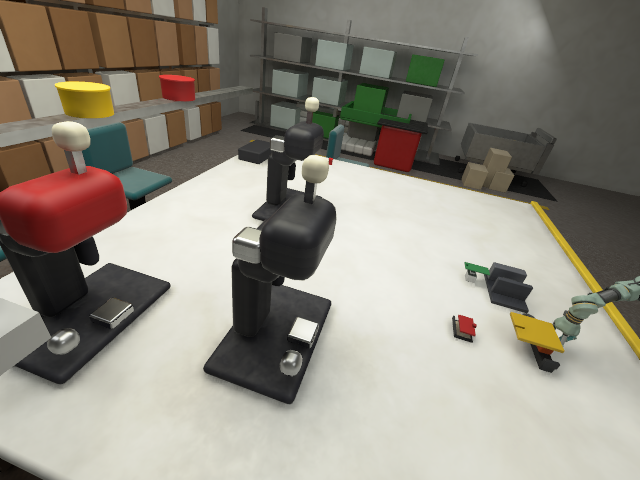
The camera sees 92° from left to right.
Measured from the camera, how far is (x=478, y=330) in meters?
1.447

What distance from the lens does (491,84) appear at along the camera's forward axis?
20.516 feet

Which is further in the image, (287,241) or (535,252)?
(535,252)

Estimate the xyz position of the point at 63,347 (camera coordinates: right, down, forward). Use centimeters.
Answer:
(-79.5, 33.3, 96.6)

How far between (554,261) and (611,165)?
6.321 m

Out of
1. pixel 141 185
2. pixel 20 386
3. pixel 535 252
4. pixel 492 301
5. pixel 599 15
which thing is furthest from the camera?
pixel 599 15

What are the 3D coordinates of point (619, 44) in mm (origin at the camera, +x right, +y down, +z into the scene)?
(5241, -3421, 5455)

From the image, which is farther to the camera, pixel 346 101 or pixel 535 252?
pixel 346 101

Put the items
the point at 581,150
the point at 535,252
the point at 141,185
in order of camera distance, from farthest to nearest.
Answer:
1. the point at 581,150
2. the point at 141,185
3. the point at 535,252

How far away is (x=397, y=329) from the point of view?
1.385 m

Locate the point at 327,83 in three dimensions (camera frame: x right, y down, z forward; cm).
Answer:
(15.1, -315.2, 627.8)

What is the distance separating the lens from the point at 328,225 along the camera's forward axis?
0.977 meters

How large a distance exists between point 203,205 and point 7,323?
1.945 m

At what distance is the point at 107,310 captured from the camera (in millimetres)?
1163

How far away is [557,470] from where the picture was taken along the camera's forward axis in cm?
97.9

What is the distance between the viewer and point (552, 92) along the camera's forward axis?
6040 millimetres

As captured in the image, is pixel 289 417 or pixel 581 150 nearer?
pixel 289 417

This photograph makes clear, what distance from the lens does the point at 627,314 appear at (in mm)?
3041

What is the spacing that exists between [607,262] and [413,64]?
4360 mm

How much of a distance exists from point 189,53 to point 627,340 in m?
5.938

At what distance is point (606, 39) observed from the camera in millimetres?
5470

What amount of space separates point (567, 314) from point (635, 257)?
413.1 cm

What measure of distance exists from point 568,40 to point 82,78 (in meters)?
7.639
